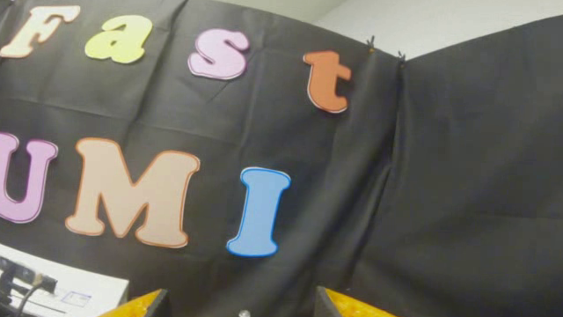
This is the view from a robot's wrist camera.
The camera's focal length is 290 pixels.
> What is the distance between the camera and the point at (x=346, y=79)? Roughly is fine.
99 cm
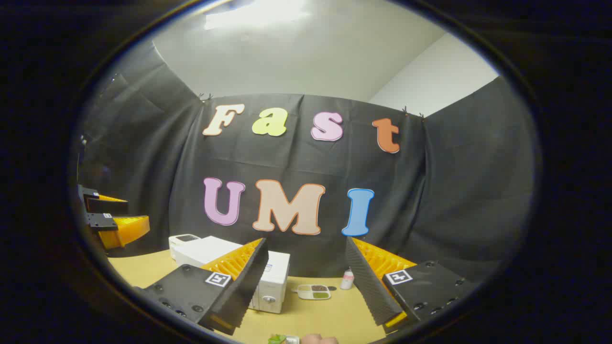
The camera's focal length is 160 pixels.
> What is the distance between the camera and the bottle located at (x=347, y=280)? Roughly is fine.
57 cm
